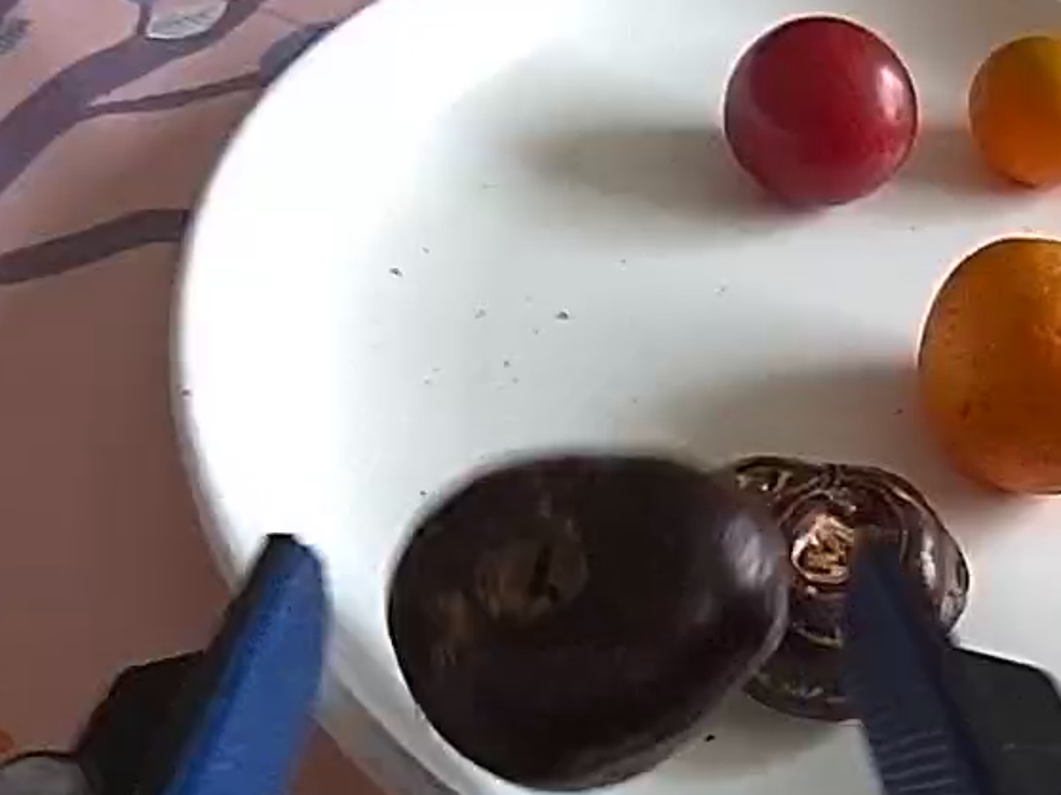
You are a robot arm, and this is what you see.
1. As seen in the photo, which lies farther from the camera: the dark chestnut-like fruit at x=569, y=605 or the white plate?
The white plate.
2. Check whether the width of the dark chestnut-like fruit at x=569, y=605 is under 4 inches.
Yes.
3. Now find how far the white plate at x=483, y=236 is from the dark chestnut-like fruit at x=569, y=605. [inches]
5.1 inches.
